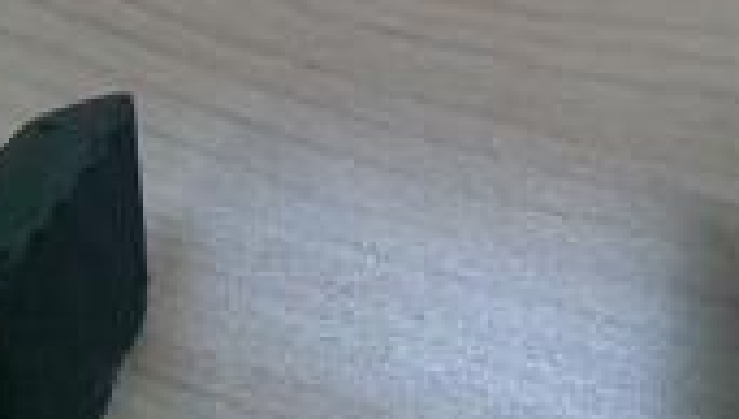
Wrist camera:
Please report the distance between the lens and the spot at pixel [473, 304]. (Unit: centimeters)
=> Roughly 11.1 centimeters from the viewpoint.
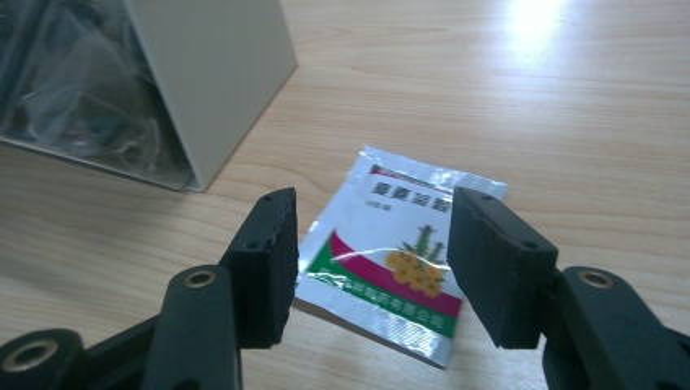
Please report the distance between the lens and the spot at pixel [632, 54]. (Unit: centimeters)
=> Roughly 20.1 centimeters from the viewpoint.
